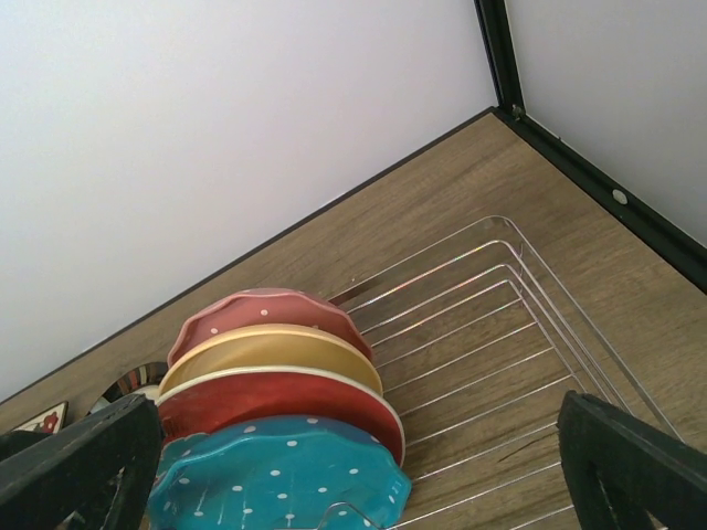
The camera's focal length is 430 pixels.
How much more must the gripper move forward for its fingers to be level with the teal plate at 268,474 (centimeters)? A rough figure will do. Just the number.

15

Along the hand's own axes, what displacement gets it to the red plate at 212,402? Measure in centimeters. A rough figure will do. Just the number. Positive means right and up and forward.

[-10, -15, 16]

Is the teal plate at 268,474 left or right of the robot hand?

left

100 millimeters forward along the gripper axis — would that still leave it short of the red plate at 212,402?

yes

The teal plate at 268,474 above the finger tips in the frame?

no

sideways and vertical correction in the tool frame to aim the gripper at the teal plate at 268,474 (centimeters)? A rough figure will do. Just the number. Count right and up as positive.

[-7, -21]

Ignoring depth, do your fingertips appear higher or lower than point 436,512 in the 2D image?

higher

